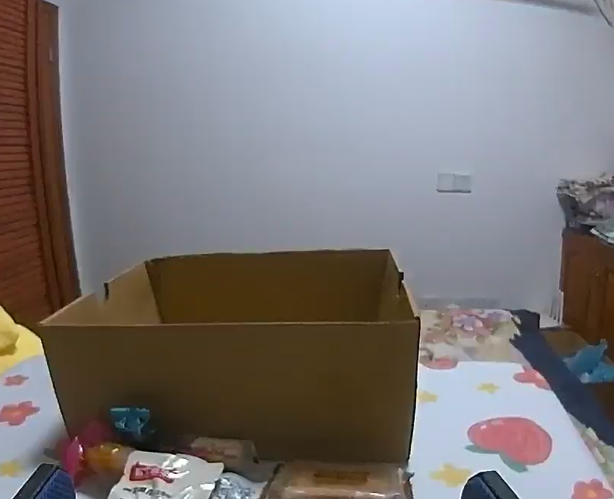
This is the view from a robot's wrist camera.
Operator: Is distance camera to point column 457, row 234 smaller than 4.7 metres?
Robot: Yes
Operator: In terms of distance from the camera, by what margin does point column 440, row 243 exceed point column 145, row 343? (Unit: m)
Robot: 1.89
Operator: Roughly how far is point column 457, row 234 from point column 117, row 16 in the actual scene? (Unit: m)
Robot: 2.07
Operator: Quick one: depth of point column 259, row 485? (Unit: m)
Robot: 0.30
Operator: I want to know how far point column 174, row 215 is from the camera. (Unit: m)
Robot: 2.29
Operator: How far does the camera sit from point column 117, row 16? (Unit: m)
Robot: 2.12
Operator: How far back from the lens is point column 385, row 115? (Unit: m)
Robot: 2.13
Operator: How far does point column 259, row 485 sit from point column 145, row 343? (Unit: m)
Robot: 0.14
